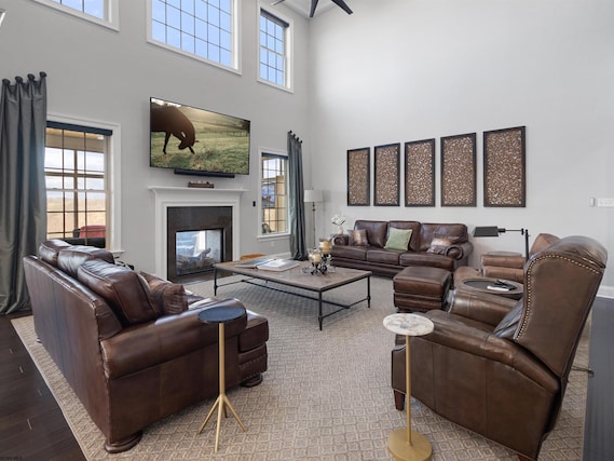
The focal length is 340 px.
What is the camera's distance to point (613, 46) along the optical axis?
4.29 m

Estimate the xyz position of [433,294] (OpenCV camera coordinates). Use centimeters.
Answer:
(131, 66, 348)

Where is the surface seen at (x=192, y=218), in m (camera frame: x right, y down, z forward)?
(-1.93, -0.20, 5.88)

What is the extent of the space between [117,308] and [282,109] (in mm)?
6290

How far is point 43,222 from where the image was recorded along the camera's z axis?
4.24m

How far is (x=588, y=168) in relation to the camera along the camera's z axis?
14.7 feet

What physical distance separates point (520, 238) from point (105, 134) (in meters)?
6.32

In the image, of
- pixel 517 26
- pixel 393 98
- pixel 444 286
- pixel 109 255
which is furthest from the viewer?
pixel 393 98

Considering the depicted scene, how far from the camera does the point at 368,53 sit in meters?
6.81

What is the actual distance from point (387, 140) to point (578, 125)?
9.76 ft

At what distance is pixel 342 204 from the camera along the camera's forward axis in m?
7.35

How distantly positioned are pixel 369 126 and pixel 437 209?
2210mm

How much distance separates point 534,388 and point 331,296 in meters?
3.13

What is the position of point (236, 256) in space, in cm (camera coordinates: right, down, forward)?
(-132, 49, 654)

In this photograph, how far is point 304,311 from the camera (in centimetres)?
393

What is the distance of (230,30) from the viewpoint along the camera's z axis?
6.49 metres

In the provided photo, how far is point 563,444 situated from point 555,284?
0.99m

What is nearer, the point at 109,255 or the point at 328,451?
the point at 328,451

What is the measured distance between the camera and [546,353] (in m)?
1.43

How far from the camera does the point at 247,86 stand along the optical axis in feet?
21.8

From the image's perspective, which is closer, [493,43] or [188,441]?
[188,441]

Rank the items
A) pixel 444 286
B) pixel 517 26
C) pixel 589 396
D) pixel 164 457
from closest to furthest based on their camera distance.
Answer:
pixel 164 457 < pixel 589 396 < pixel 444 286 < pixel 517 26

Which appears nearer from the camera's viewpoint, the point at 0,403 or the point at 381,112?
the point at 0,403
